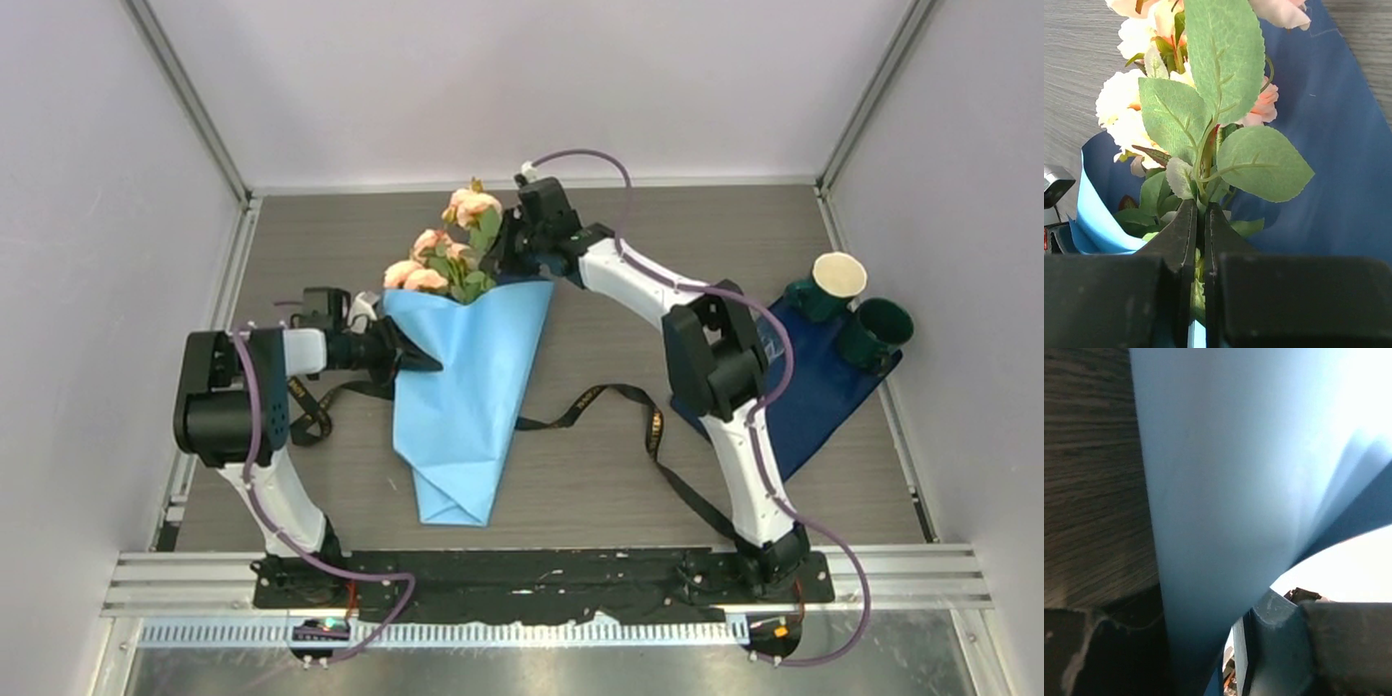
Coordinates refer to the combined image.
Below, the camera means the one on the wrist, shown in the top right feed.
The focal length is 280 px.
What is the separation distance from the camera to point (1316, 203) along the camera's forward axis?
0.200 meters

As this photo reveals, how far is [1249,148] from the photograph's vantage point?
0.391 ft

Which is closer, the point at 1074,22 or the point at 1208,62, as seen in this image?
the point at 1208,62

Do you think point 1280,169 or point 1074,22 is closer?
point 1280,169

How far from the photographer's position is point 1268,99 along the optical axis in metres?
0.173

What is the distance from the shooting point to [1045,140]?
0.415 meters

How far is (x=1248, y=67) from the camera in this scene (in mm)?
106

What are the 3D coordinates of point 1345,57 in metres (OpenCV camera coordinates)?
(0.081, -0.074, 0.181)

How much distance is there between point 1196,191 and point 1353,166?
11.1cm

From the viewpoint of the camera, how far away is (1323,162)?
19.4 centimetres

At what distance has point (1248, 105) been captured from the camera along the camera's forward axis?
0.368ft

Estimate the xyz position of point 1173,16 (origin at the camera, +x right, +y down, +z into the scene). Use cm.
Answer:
(-2.4, -8.5, 15.0)

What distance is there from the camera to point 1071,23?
0.346 m

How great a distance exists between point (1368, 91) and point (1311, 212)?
0.086 m

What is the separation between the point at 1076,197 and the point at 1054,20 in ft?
0.785

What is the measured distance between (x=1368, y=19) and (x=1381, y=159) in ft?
0.276

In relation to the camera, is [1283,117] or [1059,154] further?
[1059,154]
